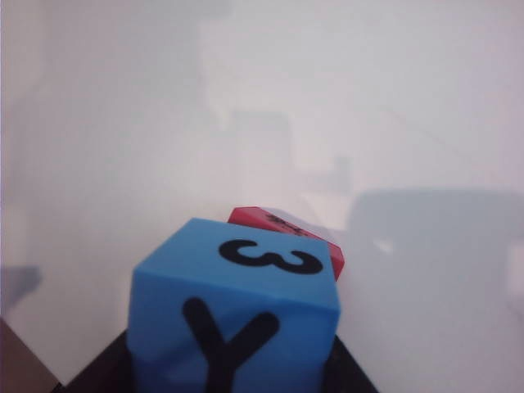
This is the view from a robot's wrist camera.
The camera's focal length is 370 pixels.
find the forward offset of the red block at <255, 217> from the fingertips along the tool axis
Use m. about 0.080 m
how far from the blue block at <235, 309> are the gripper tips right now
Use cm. about 0.9 cm
